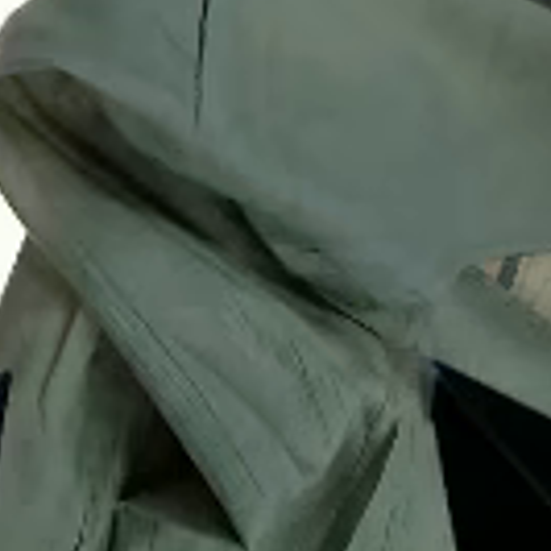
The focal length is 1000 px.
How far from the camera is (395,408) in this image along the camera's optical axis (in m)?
0.34

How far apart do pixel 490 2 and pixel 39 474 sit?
22.9 cm

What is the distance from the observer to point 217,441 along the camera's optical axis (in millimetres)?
305

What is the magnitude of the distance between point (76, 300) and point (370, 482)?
12.0cm

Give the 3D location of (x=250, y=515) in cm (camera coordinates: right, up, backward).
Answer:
(-0.8, -7.6, -31.6)

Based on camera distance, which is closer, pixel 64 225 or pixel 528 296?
pixel 64 225

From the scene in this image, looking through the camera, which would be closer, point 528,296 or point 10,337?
point 10,337

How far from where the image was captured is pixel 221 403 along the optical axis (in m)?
0.30

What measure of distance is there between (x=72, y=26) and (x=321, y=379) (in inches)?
5.25

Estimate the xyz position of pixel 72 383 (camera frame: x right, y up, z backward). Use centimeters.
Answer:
(-6.0, -3.2, -29.3)

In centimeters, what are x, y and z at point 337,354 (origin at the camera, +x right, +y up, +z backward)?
(2.0, -2.5, -32.6)

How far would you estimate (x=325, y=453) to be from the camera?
325 millimetres

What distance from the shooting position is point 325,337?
32.4cm

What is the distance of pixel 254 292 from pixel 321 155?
54mm

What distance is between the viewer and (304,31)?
322mm

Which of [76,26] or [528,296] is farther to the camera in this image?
[528,296]

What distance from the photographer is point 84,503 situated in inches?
11.73

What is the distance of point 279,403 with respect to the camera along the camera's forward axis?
313 millimetres

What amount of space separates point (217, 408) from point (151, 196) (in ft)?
0.22

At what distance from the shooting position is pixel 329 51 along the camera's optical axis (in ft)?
1.08

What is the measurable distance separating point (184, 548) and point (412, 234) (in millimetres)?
136
